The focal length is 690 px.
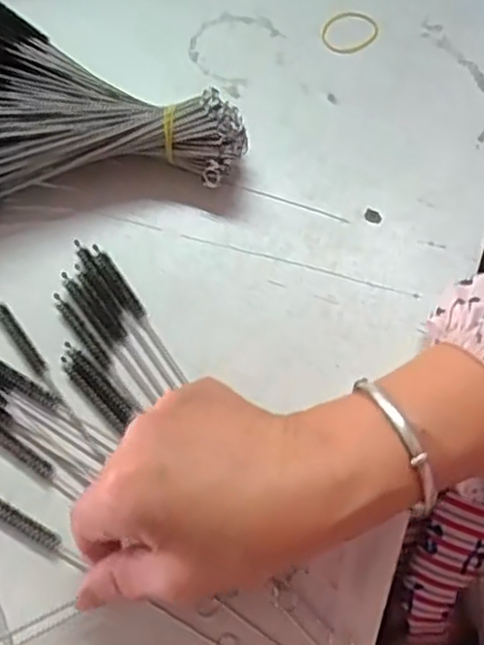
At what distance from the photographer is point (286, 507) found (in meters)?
0.269

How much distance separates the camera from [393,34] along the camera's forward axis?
0.470 meters

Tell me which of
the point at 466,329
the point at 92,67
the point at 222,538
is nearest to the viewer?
the point at 222,538

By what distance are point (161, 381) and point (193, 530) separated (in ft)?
0.370

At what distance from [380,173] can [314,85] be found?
0.281ft

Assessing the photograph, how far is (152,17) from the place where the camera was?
53.9 cm

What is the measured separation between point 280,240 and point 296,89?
0.122 metres

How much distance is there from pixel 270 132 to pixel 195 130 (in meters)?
0.062

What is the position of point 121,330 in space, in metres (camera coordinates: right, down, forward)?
(-0.065, 0.004, 0.379)

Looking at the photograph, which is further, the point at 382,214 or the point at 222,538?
the point at 382,214

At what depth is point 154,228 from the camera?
1.341ft

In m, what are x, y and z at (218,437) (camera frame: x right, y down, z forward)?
(-0.009, 0.044, 0.281)

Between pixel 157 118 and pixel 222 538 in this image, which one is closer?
pixel 222 538

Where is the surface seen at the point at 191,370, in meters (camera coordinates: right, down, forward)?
(-0.026, 0.024, 0.373)

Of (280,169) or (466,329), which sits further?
(280,169)

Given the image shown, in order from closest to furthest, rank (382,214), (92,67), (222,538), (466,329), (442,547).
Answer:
(222,538) → (466,329) → (442,547) → (382,214) → (92,67)

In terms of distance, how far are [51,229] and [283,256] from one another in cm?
13.8

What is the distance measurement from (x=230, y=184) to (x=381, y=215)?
3.69 inches

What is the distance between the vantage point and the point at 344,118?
1.427 ft

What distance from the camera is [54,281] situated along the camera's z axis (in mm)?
390

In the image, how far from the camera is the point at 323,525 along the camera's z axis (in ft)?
0.884

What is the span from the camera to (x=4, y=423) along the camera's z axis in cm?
35.8

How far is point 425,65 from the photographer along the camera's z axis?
1.512 feet
